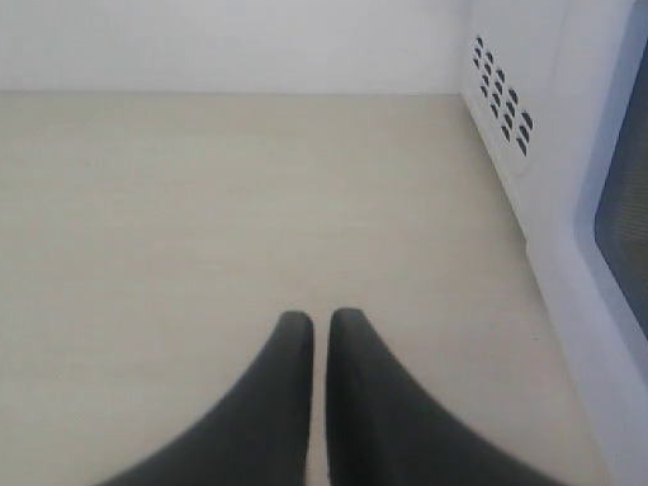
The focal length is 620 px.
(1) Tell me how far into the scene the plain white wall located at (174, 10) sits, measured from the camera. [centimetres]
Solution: 59.0 cm
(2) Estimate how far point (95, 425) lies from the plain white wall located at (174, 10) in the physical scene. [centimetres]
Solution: 41.2 cm
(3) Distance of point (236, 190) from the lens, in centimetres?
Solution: 50.4 cm
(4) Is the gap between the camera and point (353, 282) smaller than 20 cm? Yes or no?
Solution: no
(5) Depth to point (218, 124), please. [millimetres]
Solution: 600 mm
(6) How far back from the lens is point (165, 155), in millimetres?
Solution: 550 mm
